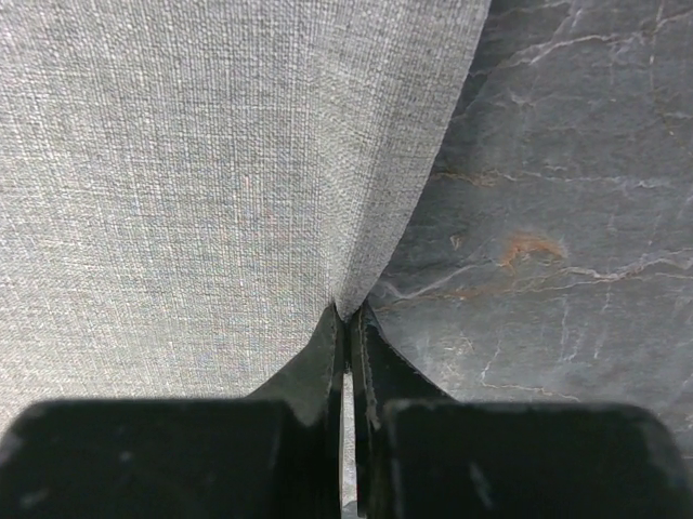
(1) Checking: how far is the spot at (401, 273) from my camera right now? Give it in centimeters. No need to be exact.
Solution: 14
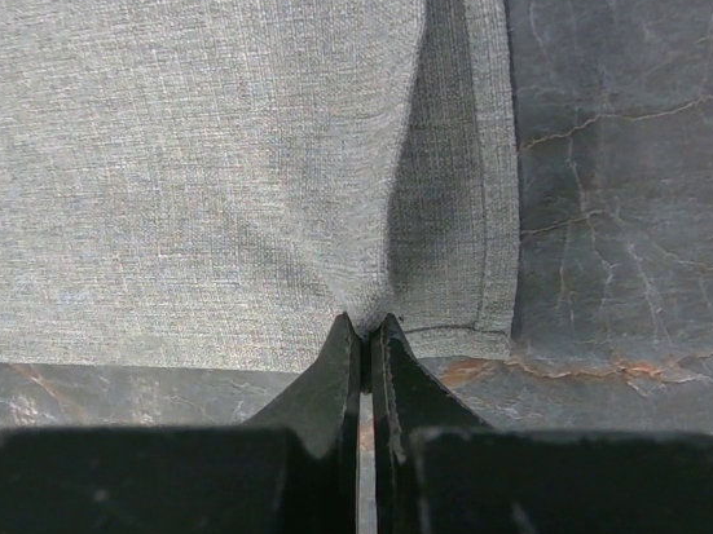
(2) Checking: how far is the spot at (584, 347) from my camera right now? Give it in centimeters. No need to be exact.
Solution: 16
